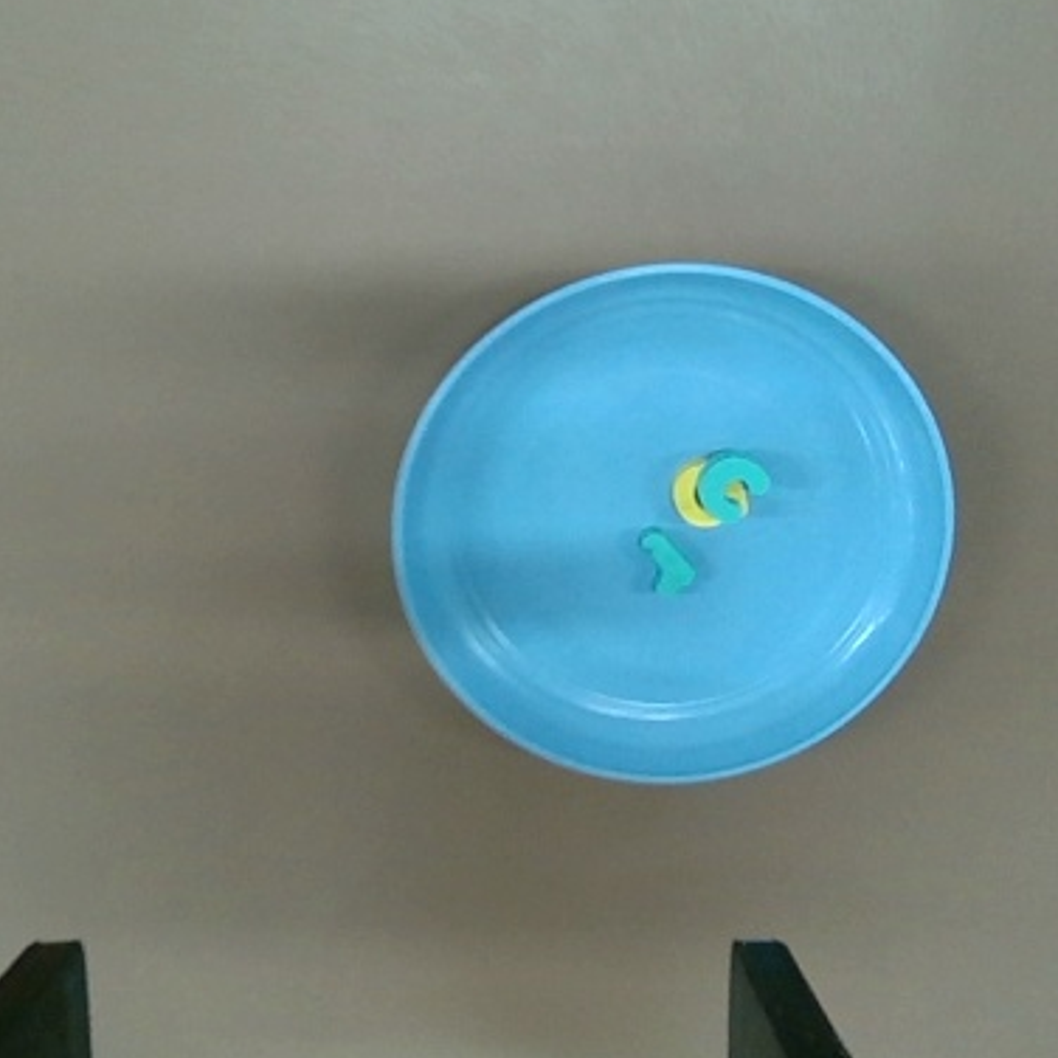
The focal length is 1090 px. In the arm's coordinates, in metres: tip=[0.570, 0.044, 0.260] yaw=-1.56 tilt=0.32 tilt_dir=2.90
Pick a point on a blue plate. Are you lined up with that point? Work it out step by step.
Blue plate: at (550, 448)
Spot straight below the gripper: (508, 451)
Offset right in the image ≈ 0.015 m
Offset up in the image ≈ 0.000 m
Image right, in the arm's axes = (cos(yaw), sin(yaw)) = (cos(-1.56), sin(-1.56)) = (0.011, -1.000)
Image up, in the arm's axes = (-sin(yaw), cos(yaw)) = (1.000, 0.011)
Move = offset right × image right + offset up × image up = 0.015 × (0.011, -1.000) + 0.000 × (1.000, 0.011) = (0.000, -0.015) m
New position = tip + move = (0.570, 0.044) + (0.000, -0.015) = (0.570, 0.029) m
Distance to move = √(0.000² + (-0.015)²) = 0.015 m
Lined up (within 0.02 m)? 0.015 < 0.02, so yes
